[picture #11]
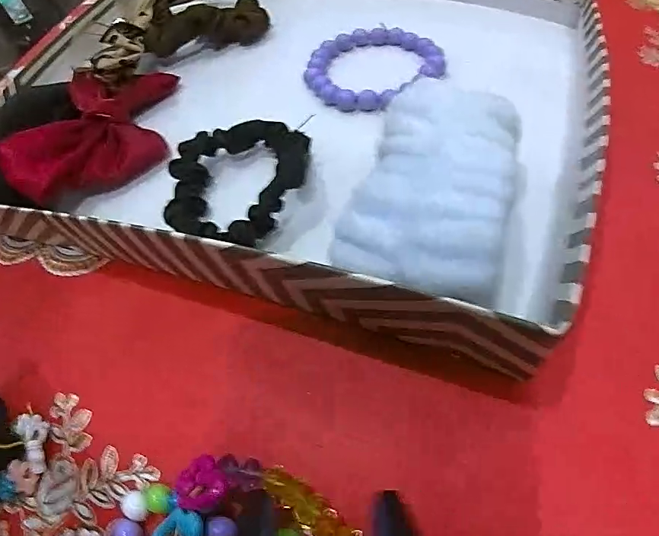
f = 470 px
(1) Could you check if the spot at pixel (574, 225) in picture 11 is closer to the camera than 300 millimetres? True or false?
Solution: True.
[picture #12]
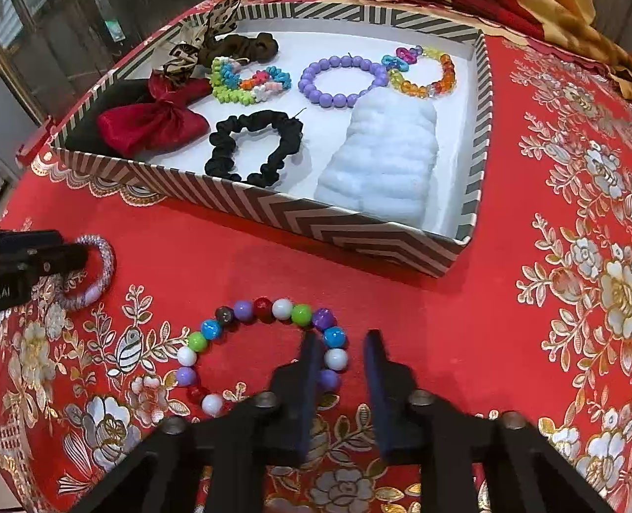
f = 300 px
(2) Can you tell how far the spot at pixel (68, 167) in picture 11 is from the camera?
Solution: 186 millimetres.
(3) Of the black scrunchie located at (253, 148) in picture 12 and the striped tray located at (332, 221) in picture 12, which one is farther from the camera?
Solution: The black scrunchie.
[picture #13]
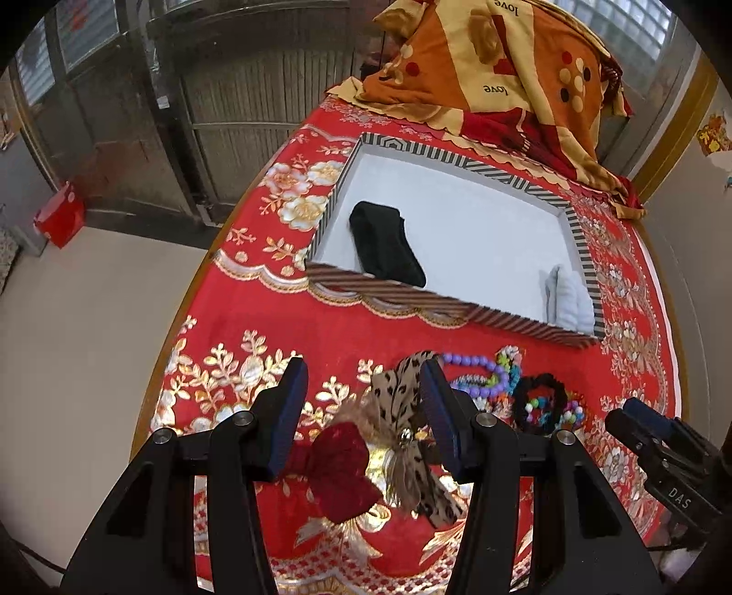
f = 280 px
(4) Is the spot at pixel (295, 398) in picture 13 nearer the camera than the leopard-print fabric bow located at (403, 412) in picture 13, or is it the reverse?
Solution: The spot at pixel (295, 398) in picture 13.
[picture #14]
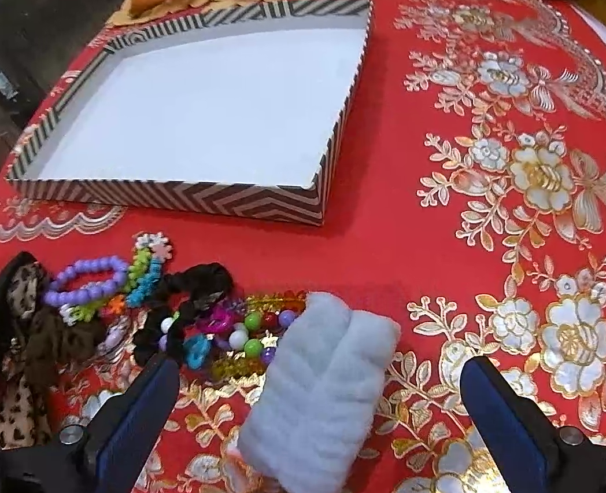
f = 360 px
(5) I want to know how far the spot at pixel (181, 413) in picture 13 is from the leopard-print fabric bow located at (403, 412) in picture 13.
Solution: 183 millimetres.
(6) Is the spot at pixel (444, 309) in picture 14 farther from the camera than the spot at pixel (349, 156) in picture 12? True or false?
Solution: True.
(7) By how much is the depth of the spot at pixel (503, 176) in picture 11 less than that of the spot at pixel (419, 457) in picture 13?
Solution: 62 millimetres.
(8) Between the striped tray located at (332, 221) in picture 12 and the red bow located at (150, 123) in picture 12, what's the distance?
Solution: 155 millimetres.
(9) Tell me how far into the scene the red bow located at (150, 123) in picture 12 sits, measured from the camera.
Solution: 174 millimetres.
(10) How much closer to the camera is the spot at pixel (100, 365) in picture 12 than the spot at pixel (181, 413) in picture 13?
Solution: 55 millimetres.
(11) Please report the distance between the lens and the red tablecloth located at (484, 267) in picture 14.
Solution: 172 millimetres.
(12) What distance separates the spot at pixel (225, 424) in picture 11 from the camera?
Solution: 138 millimetres.
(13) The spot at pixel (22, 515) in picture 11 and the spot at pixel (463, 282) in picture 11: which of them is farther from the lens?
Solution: The spot at pixel (22, 515) in picture 11.
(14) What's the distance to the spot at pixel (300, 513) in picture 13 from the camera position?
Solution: 169 millimetres.
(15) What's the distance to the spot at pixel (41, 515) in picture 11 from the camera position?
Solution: 130 millimetres.
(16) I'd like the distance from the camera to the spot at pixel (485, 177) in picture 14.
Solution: 197 millimetres.
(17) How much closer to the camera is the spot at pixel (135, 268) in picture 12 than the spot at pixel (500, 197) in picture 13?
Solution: 194 millimetres.
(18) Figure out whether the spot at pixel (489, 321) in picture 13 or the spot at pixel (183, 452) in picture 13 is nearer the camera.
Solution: The spot at pixel (183, 452) in picture 13.
